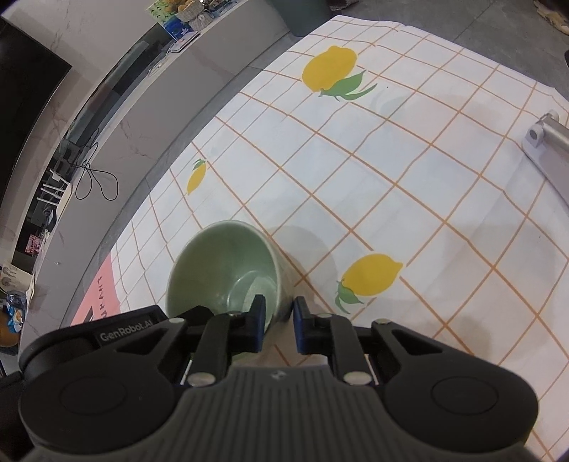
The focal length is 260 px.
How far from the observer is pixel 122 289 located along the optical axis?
299 mm

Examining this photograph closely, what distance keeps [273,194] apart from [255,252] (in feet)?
0.244

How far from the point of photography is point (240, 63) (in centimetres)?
108.1

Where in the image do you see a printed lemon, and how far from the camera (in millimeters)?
[372,274], 166 millimeters

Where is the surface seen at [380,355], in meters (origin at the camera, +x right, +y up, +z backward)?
(0.031, -0.037, -0.074)

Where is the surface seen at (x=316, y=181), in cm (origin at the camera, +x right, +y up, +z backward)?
(2.9, 4.7, -21.1)

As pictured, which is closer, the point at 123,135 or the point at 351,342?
the point at 351,342

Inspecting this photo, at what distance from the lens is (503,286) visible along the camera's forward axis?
119 millimetres

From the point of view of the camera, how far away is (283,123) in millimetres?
254

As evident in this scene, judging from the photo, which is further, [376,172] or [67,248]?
[67,248]

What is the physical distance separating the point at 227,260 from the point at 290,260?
1.87 inches

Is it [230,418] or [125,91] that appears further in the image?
[125,91]

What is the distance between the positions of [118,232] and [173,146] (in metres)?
0.505

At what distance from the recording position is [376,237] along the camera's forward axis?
173mm

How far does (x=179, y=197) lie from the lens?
0.297m

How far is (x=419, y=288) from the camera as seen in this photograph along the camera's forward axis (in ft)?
0.486

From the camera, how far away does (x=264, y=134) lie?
26.1cm

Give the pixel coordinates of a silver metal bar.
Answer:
(548, 149)

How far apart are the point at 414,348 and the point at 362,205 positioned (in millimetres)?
129
